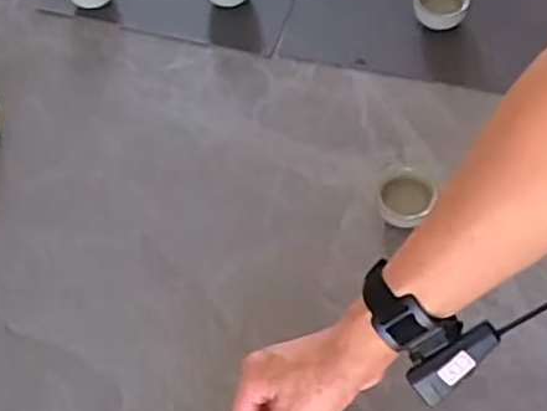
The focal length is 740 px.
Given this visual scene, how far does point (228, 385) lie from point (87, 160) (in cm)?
28.4

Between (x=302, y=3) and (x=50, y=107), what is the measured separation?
30.1cm

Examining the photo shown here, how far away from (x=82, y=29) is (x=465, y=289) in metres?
0.560

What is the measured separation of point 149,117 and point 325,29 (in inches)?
8.64

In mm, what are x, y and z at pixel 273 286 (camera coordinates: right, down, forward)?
(0, 76, 691)

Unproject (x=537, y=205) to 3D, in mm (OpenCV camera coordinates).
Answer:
(153, 0, 429)

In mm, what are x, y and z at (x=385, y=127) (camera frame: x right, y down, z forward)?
(116, -81, 765)

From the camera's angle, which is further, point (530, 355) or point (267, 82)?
point (267, 82)

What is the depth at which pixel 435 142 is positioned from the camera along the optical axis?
74.7 centimetres

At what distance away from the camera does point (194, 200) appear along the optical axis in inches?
28.89

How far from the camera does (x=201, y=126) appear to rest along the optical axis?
77.4 cm

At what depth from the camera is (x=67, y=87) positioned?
0.815 m

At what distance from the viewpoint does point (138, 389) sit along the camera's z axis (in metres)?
0.645

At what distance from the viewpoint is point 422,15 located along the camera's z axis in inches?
31.94

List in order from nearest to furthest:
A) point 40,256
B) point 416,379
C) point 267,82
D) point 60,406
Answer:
point 416,379
point 60,406
point 40,256
point 267,82

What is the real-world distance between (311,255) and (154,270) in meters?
0.151

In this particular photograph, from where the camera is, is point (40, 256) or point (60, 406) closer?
point (60, 406)

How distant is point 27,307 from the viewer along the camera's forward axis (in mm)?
687

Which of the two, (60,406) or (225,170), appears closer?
(60,406)

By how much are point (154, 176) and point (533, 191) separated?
423 mm

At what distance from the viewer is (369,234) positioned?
69.9 centimetres

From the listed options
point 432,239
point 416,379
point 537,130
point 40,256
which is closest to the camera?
point 537,130

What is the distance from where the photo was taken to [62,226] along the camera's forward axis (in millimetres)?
726
